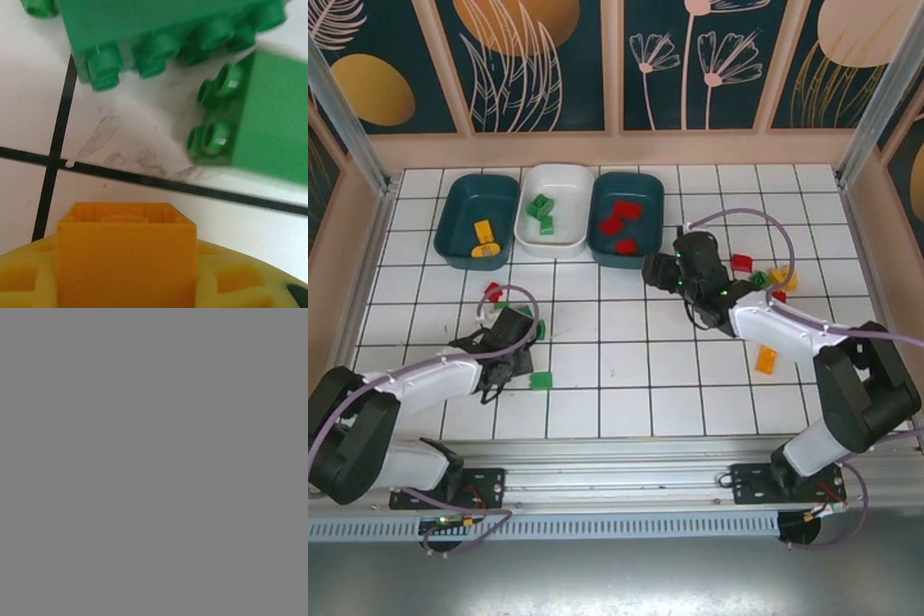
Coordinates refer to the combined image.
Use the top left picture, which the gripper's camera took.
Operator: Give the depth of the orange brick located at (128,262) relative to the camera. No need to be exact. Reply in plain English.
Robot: The depth is 55 mm.
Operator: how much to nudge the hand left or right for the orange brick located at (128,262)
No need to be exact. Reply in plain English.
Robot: It's 2 mm to the right.
